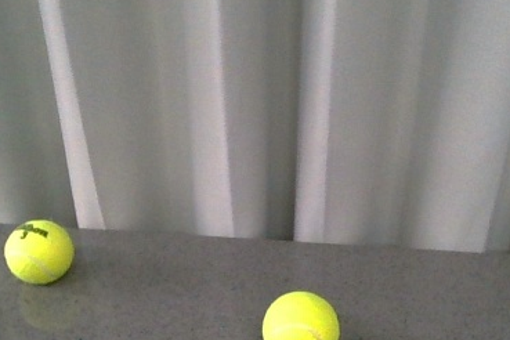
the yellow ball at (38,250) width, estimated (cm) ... 6.8
